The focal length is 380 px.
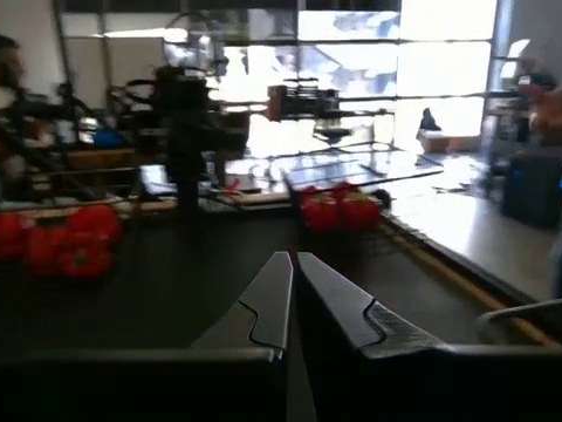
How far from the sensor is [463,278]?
1.584ft

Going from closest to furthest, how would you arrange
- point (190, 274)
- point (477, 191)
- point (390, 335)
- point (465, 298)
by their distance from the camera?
point (390, 335) < point (465, 298) < point (190, 274) < point (477, 191)

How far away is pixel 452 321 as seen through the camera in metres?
0.402

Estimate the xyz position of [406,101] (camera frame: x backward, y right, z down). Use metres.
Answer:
(-3.585, 1.169, -1.020)

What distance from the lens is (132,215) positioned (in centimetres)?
72.1

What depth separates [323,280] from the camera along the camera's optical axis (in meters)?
0.085

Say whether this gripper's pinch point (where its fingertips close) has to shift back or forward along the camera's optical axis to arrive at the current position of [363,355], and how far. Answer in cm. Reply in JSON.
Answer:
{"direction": "back", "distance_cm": 5.2}

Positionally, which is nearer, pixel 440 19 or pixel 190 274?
pixel 190 274

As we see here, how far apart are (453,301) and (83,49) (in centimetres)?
343.7

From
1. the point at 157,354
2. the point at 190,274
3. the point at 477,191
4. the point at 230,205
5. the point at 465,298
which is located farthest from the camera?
the point at 477,191

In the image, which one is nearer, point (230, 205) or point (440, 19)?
point (230, 205)

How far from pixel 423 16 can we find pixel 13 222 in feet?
12.392

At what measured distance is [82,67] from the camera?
302.9 centimetres

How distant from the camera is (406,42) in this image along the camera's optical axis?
3.498m

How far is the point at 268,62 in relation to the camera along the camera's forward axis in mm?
3425

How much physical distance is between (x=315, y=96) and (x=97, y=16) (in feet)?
6.167

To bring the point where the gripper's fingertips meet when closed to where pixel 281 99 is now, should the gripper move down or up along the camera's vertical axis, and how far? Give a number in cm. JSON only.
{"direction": "up", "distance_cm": 93.5}

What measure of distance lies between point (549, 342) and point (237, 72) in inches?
133.78

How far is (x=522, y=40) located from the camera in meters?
2.959

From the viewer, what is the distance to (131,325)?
1.350 feet

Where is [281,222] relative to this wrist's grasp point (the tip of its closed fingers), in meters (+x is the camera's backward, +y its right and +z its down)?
(-0.593, -0.006, 0.002)

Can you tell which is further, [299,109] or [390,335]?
[299,109]

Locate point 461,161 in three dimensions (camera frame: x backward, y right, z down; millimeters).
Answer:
(-3323, 1552, -428)

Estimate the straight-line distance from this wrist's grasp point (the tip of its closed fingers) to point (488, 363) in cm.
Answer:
7.5

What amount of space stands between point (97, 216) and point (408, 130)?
138.77 inches

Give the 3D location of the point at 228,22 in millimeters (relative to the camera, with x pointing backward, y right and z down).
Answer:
(-3302, -458, -1645)

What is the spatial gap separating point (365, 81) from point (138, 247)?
3359mm
